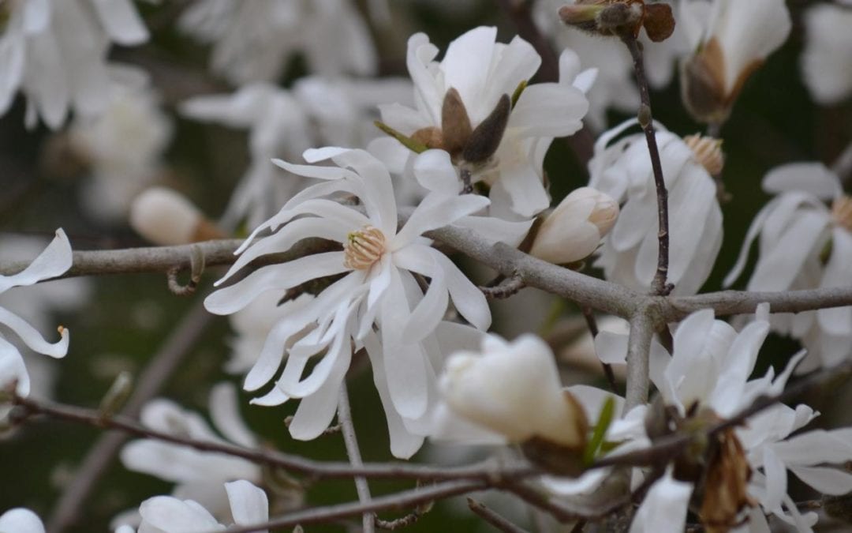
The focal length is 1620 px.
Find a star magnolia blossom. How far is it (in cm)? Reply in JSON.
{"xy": [356, 290], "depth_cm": 51.8}
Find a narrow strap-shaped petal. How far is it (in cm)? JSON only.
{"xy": [274, 280], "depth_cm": 52.5}
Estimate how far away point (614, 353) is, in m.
0.52
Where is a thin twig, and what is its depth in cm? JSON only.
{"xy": [277, 456], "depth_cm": 45.7}
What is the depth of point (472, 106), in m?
0.55
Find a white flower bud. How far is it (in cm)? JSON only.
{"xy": [513, 392], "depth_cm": 41.9}
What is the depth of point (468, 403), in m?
0.42
